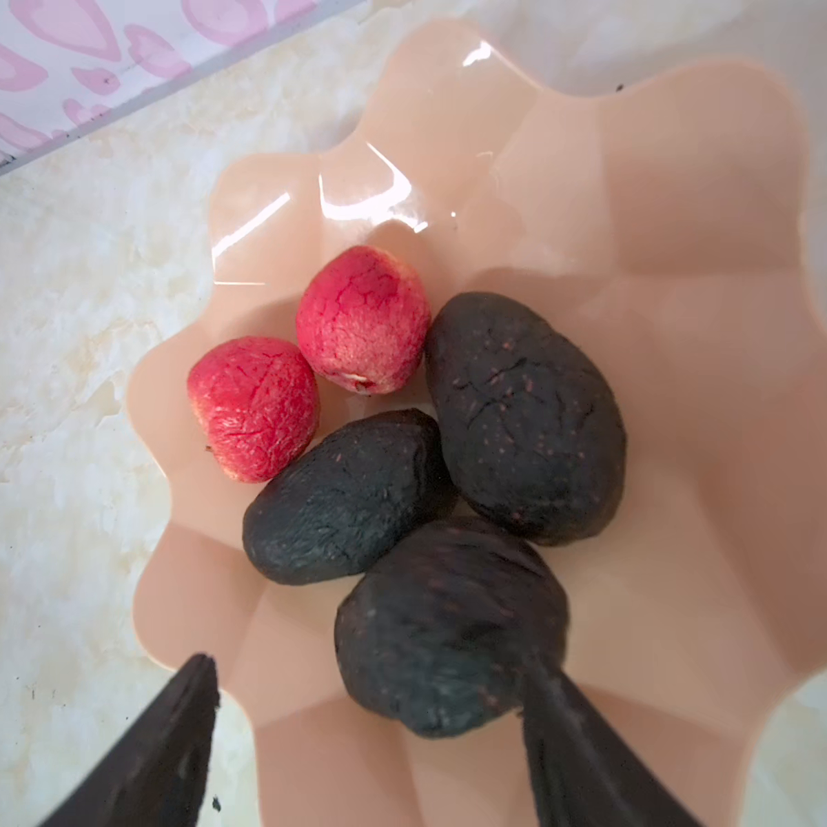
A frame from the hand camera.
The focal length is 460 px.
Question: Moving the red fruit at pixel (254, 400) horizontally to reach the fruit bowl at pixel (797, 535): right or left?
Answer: Right.

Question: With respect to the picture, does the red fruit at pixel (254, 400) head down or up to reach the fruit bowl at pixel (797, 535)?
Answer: Down.

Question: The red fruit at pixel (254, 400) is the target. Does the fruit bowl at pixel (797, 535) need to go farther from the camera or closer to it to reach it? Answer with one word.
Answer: Farther.

